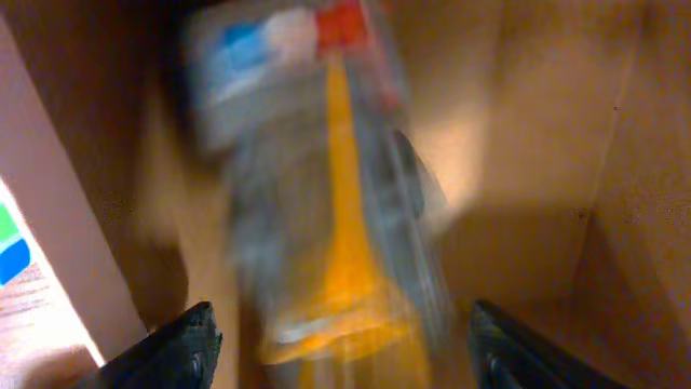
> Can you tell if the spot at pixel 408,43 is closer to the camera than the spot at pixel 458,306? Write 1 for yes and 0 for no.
1
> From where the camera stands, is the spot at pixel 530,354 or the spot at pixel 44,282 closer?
spot at pixel 530,354
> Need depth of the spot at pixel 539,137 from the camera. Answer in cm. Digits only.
16.4
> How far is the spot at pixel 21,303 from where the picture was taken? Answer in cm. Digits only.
18.2
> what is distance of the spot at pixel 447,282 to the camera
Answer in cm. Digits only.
19.7
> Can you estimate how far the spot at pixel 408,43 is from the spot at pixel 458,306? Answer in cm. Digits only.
14.6
